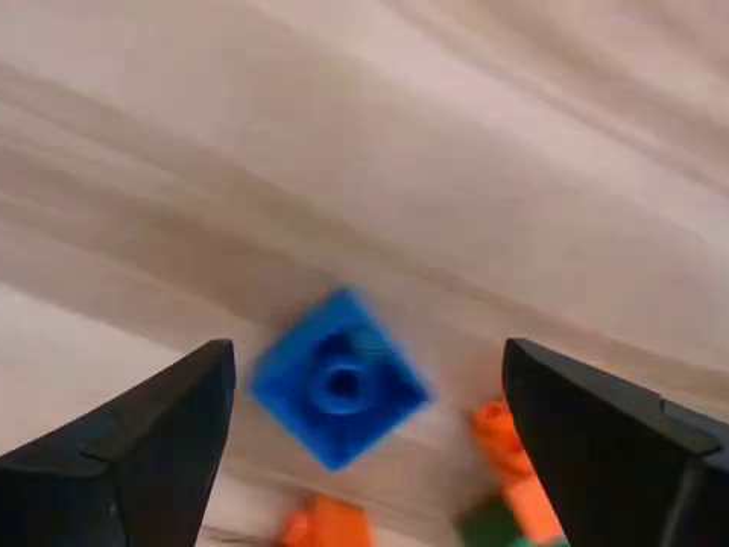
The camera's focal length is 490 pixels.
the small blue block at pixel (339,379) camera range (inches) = 5.5
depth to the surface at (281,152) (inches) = 5.1
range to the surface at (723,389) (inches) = 6.7
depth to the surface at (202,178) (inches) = 5.0
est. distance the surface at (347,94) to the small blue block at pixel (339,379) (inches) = 3.0
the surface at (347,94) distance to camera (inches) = 5.0
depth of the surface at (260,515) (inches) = 6.0
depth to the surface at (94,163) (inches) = 4.8
